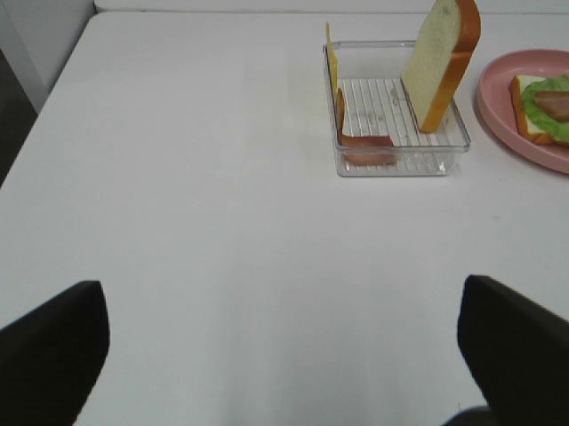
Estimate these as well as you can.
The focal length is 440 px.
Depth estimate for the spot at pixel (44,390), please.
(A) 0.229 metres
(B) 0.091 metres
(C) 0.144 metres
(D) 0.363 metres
B
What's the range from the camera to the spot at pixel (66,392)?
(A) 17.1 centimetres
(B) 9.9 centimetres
B
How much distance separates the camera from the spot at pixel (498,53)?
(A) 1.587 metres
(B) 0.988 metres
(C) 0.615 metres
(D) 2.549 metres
C
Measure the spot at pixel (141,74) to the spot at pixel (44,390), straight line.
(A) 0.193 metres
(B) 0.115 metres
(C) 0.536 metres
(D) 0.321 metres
C
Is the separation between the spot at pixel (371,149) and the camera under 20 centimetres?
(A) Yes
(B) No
B
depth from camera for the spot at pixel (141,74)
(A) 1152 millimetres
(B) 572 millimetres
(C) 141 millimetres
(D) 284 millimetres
B
